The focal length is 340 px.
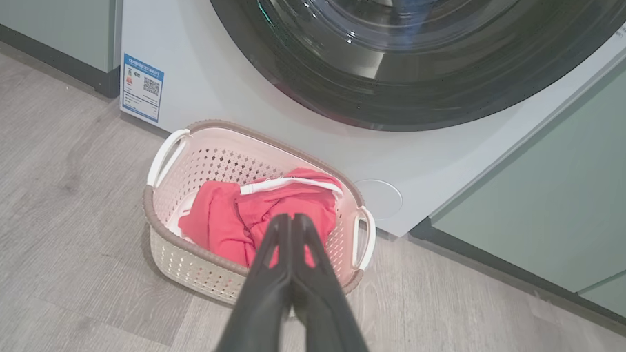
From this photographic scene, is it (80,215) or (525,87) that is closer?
(525,87)

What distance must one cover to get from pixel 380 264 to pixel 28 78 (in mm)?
777

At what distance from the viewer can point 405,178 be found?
2.005ft

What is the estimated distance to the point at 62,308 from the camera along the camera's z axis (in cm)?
40.3

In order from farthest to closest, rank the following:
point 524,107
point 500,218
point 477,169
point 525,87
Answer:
point 500,218
point 477,169
point 524,107
point 525,87

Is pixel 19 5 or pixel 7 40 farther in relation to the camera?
pixel 7 40

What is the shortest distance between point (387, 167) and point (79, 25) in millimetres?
555

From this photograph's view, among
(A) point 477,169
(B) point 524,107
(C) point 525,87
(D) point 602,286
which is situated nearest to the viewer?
(C) point 525,87

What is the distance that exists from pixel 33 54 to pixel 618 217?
1143 mm

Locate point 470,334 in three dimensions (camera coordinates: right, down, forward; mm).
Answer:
(324, 326, 675)

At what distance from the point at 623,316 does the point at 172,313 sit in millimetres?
1052

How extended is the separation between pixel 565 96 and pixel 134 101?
26.72 inches

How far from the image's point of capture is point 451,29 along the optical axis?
46.1 centimetres

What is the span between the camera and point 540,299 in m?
0.858

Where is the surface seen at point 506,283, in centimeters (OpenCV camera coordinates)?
(48.8, 27.1, 84.0)

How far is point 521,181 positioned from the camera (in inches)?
23.21

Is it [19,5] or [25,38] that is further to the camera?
[25,38]

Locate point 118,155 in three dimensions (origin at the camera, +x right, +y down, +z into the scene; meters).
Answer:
(-0.347, -0.038, 0.597)

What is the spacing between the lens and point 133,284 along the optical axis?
18.15 inches

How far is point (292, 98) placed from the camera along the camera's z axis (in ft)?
1.639

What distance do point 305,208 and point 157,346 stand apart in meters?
0.287

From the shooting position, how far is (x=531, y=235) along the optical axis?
2.203ft

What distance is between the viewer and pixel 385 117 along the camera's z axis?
1.590ft
